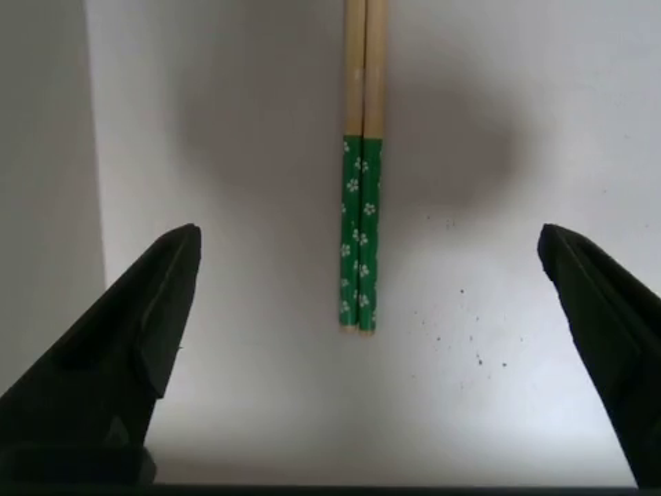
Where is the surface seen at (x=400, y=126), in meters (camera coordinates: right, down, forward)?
(0.028, -0.049, 0.181)

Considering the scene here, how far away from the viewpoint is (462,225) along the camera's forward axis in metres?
0.191

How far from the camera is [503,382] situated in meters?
0.209

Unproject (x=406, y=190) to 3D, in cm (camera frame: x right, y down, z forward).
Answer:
(3.2, -2.4, 18.9)

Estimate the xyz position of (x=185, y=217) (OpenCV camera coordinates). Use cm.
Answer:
(-6.2, -1.3, 19.7)

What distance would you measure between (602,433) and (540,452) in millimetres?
30

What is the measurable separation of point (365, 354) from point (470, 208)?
3.25 inches

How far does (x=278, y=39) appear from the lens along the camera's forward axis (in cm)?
17.4

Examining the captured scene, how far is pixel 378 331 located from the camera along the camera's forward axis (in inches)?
8.23

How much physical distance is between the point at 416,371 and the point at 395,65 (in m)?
0.136

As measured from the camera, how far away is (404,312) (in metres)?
0.205

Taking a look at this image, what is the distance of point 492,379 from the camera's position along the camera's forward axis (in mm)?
210

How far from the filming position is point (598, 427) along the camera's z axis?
20.8 centimetres

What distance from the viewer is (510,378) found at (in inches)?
8.17

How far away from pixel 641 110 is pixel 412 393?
0.504 ft

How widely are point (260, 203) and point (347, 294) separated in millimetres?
55

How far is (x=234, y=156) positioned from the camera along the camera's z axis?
0.622ft

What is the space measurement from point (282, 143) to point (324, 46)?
41 millimetres
